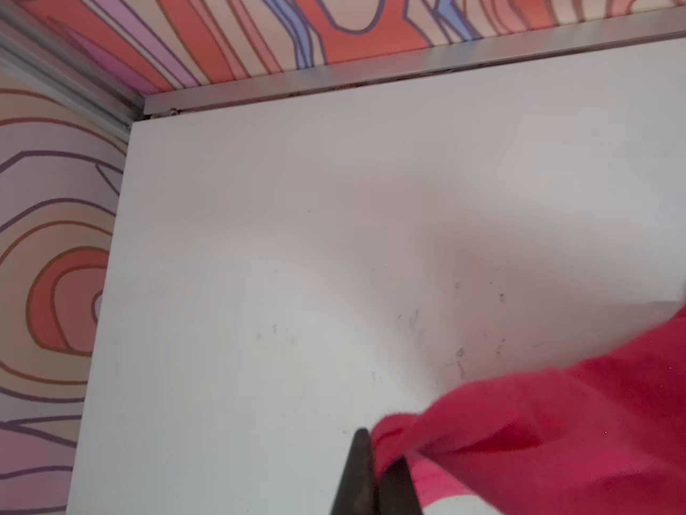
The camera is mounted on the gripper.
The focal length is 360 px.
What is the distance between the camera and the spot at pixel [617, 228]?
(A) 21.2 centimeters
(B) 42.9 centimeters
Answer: A
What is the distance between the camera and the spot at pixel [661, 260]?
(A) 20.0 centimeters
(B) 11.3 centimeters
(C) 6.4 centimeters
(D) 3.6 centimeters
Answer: A
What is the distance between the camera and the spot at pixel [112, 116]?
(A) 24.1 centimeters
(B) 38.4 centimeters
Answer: B
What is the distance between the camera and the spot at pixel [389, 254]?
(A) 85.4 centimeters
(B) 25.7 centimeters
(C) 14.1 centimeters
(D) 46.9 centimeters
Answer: B
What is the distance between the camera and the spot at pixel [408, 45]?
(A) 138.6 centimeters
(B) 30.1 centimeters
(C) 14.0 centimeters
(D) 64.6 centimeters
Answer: B
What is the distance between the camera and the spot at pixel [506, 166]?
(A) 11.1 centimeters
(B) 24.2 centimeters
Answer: B
